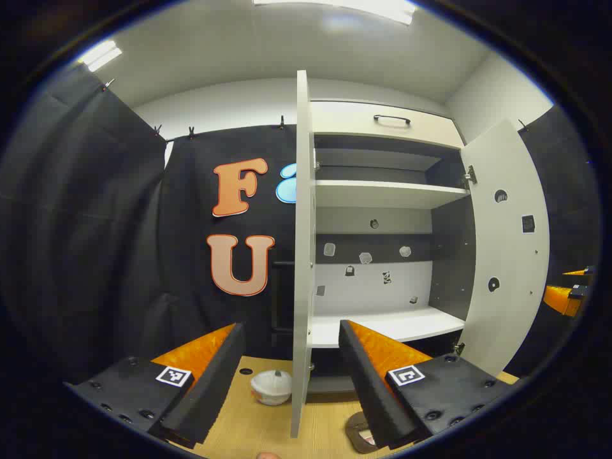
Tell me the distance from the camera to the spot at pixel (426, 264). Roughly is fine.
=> 0.70 metres
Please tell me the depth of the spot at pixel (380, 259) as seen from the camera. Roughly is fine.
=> 0.72 metres
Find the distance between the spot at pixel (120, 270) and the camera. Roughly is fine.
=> 0.60 metres
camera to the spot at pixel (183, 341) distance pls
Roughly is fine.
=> 0.78 metres
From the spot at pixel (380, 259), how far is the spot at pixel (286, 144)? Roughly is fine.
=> 0.73 metres
